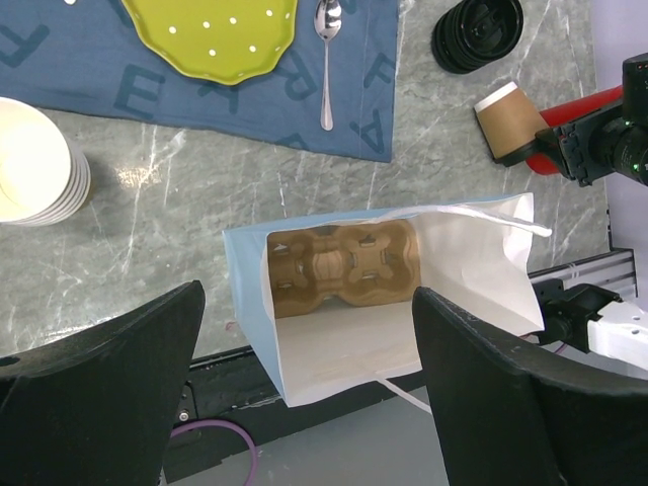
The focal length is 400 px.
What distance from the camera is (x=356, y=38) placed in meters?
0.528

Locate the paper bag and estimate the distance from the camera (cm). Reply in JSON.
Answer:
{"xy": [475, 273], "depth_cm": 36.6}

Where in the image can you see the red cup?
(587, 107)

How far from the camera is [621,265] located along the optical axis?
73.0 cm

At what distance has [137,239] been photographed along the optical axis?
0.453 metres

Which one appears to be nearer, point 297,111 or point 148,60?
point 148,60

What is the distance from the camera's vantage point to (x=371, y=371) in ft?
0.888

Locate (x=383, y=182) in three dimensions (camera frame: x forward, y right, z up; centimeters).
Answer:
(55.7, 8.5, 8.8)

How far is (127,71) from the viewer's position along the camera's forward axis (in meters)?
0.437

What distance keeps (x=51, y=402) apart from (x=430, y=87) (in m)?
0.608

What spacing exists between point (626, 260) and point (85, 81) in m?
0.905

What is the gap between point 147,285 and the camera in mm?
459

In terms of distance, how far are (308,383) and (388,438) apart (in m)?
0.383

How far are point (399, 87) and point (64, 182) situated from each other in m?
0.440

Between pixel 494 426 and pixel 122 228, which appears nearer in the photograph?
pixel 494 426

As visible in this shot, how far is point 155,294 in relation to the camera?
18.21 inches

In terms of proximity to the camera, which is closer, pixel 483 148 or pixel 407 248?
pixel 407 248

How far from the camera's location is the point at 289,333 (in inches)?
15.47

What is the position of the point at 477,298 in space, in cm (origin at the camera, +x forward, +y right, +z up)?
(37.0, 14.5, -4.9)

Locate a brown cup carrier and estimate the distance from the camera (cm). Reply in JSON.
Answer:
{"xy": [344, 268], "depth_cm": 47.7}

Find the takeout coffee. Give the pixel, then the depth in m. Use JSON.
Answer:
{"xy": [512, 122], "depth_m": 0.547}
